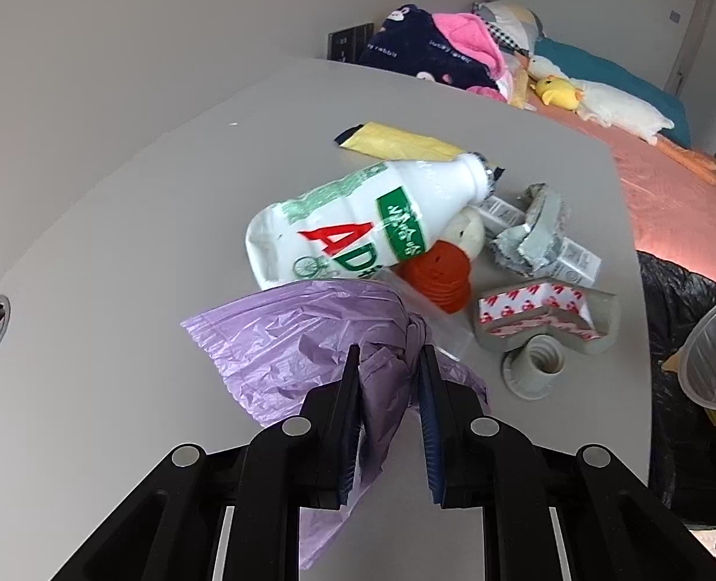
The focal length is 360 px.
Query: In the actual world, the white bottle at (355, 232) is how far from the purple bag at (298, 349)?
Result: 7.5 cm
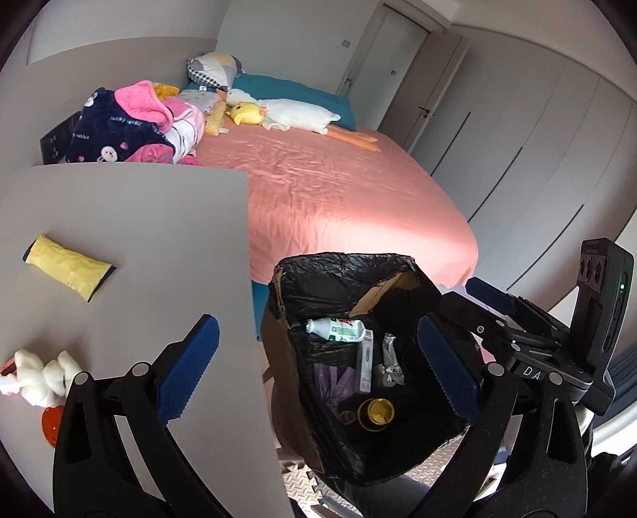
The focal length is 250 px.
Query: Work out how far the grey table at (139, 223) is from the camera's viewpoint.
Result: 23.4 cm
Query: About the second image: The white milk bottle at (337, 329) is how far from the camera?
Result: 53.7 cm
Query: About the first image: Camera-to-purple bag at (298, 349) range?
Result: 12.6 cm
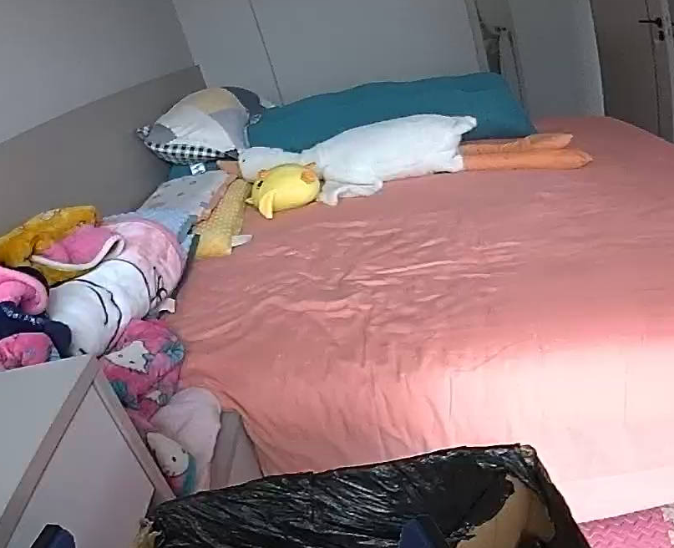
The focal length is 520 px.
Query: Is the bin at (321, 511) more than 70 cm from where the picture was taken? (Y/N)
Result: N
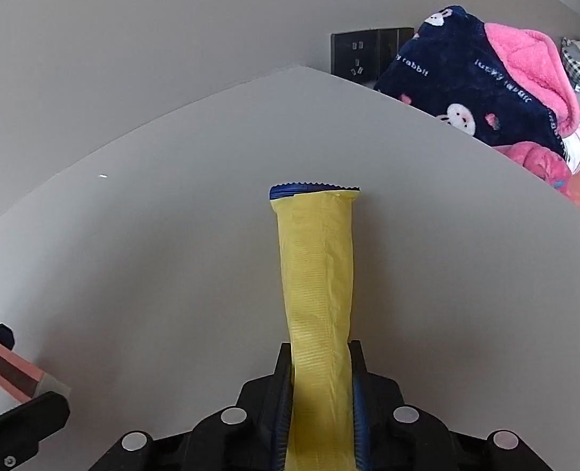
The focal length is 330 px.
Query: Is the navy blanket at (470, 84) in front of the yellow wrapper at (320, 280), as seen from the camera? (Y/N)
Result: N
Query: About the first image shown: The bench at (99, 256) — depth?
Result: 22.2 cm
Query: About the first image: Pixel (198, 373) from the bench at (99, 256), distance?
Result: 13.9 cm
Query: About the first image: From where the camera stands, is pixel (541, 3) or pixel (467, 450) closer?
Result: Pixel (467, 450)
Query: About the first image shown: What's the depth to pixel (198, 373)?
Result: 17.7 cm
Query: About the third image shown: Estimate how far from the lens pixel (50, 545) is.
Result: 8.2 cm
